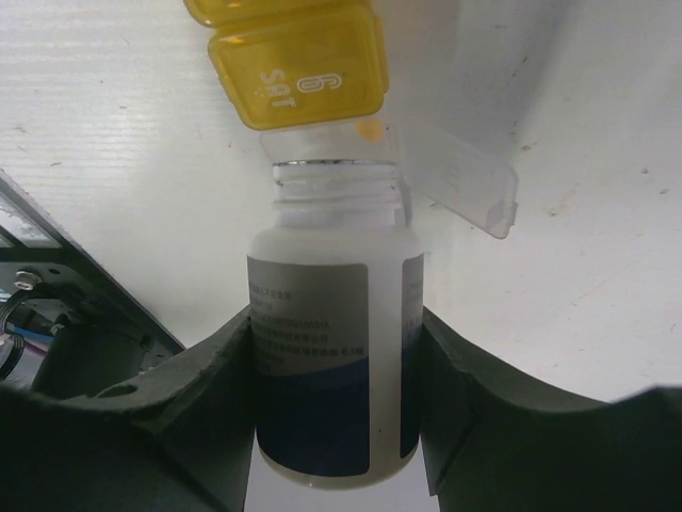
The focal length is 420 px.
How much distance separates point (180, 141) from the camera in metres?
0.155

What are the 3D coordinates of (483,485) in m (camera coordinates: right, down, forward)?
(0.025, 0.040, 0.073)

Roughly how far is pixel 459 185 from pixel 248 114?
9.0 centimetres

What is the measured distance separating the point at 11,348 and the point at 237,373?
0.270 metres

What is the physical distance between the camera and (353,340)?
0.102 meters

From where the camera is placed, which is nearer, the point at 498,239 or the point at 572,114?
the point at 572,114

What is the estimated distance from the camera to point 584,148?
0.476 feet

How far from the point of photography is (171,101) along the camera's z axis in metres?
0.140

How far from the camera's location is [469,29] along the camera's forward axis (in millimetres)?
113

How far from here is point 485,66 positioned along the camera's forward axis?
0.122 meters

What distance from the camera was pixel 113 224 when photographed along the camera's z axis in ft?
0.669

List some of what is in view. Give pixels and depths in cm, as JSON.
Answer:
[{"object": "uncapped bottle", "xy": [333, 373], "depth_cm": 10.3}]

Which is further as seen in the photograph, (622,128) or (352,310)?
(622,128)

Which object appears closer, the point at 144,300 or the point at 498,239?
the point at 498,239

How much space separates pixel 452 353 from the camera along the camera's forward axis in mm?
95

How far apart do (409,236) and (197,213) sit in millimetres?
119

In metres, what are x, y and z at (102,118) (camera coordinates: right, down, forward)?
(-0.086, -0.050, 0.148)

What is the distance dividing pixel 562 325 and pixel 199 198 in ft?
0.759
